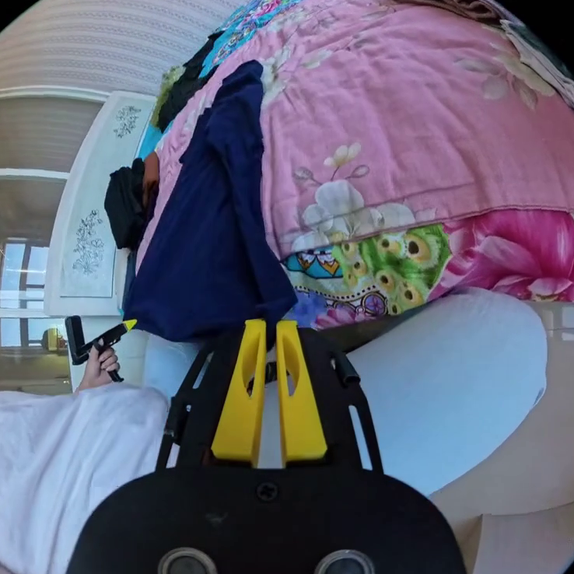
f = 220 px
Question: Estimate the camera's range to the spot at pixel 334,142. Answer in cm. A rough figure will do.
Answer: 22cm.

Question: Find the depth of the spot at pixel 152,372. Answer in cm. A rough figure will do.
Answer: 47cm.

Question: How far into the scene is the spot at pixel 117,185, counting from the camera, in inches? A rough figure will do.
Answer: 25in.

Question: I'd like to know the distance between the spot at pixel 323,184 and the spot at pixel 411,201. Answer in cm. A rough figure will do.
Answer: 9cm.

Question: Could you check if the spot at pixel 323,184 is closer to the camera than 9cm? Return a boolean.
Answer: False

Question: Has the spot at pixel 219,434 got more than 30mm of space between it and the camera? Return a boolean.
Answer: True

